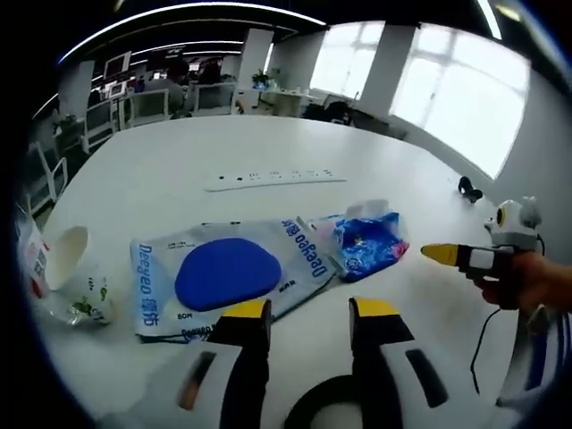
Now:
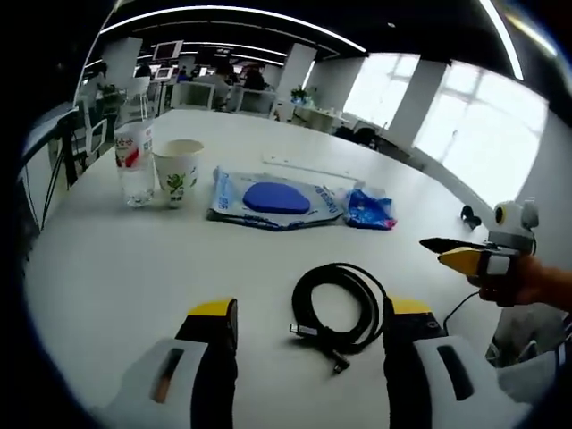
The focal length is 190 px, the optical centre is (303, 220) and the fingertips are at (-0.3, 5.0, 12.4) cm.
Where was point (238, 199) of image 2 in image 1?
[170, 296]
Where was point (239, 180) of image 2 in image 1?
[168, 251]
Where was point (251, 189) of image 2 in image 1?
[186, 267]
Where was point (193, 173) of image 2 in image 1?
[94, 287]
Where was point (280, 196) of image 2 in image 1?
[232, 267]
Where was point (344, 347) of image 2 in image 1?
out of view
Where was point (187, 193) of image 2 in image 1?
[106, 307]
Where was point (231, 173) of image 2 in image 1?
[155, 242]
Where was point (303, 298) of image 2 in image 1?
out of view
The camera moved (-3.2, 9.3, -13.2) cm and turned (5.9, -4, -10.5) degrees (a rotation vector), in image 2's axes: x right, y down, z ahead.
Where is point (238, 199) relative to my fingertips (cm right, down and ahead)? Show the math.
In image 1: (170, 296)
Lens distortion: too large to triangulate
Depth by eye ≈ 27.4 cm
Right of the camera ≈ -10.0 cm
Down from the camera ≈ -3.2 cm
From the fingertips = (right, down, depth) - fingertips = (-10.0, -3.2, 27.4) - (-0.3, 5.0, 12.4) = (-9.7, -8.2, 15.0) cm
If I closed now, would that point be between the fingertips? no
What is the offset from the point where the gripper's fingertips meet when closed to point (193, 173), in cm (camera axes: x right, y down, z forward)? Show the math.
In image 1: (94, 287)
Lens distortion: too large to triangulate
Depth by eye ≈ 21.2 cm
Right of the camera ≈ -14.5 cm
Down from the camera ≈ -6.1 cm
From the fingertips = (right, down, depth) - fingertips = (-14.5, -6.1, 21.2) - (-0.3, 5.0, 12.4) = (-14.2, -11.1, 8.8) cm
If I closed now, would that point be between the fingertips? no
